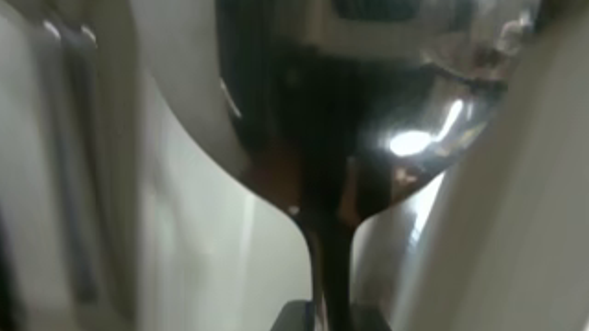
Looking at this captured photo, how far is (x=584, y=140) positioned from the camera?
0.161m

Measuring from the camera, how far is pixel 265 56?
0.073 meters

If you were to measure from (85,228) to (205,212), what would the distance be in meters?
0.040

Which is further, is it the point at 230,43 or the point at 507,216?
the point at 507,216

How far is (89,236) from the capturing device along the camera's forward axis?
19.9cm

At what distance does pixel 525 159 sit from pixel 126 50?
115 millimetres

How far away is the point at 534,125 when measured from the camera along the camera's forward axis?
16.1 centimetres

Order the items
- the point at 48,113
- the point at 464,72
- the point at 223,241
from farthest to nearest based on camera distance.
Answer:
the point at 223,241 → the point at 48,113 → the point at 464,72

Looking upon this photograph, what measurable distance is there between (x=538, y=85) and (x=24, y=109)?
0.472ft

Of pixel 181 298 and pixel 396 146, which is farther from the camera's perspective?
pixel 181 298

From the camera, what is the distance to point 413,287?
199mm

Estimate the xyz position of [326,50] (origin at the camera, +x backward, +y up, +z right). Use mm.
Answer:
(-72, 14, 4)

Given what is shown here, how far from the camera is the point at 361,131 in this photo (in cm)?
7.7

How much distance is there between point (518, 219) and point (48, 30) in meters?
0.142

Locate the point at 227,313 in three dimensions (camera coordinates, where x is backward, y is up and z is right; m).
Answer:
(-0.217, -0.052, -0.023)

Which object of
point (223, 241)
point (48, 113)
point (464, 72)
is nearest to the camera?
point (464, 72)

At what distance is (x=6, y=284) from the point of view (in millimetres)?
213

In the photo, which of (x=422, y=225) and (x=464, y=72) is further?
(x=422, y=225)

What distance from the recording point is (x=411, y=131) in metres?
0.077

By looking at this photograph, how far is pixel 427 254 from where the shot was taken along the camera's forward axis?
191 mm

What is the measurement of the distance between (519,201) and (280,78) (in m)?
0.121

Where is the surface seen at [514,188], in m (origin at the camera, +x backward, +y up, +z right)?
(-0.172, -0.007, 0.064)

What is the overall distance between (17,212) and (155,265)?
47 mm
